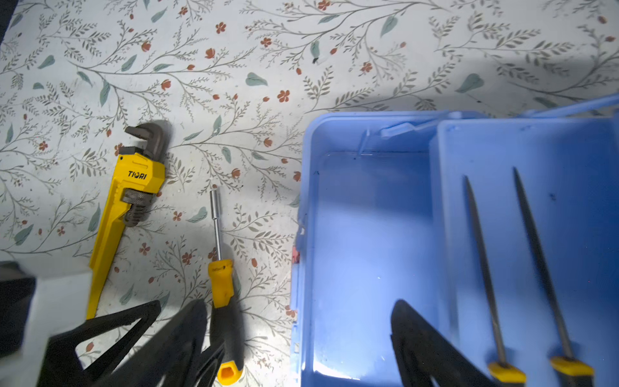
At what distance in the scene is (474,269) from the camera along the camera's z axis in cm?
14.8

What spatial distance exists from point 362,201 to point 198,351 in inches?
7.65

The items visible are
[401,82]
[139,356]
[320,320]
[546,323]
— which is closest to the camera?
[139,356]

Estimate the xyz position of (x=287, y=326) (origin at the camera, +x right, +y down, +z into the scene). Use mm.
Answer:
(-11, 137, 230)

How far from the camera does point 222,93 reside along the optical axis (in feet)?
0.951

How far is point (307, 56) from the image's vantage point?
0.282 metres

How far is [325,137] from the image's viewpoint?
0.210m

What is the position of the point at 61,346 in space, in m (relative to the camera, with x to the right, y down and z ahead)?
(-0.163, 0.102, 0.149)

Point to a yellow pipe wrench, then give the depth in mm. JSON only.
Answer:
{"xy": [123, 207], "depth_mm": 257}

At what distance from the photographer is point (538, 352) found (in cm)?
13.6

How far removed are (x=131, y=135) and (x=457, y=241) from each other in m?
0.385

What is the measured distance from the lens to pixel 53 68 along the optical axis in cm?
34.0

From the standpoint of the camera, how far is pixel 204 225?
26.2cm

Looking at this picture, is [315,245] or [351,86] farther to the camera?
[351,86]

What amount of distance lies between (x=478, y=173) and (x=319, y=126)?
12.5 centimetres

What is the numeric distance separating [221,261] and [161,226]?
9.6 cm

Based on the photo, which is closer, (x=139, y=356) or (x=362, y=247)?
(x=139, y=356)

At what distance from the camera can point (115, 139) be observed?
30.1cm
